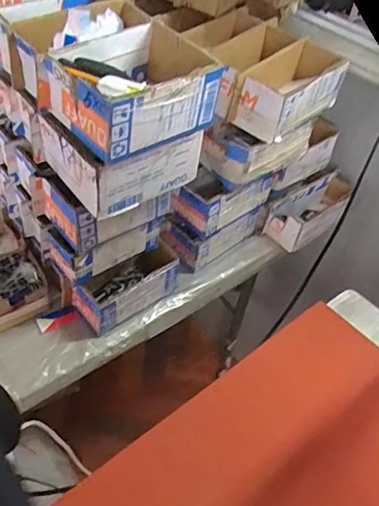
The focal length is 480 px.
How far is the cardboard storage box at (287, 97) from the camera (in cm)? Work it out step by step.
Endpoints: (231, 123), (340, 56)
Actual span: about 18.7 cm
Span in pixels = sqrt((340 - 231)^2 + (123 - 56)^2) = 128 px
Depth = focal length * actual span / span in pixels = 480 * 18.7 / 128 = 70.1 cm
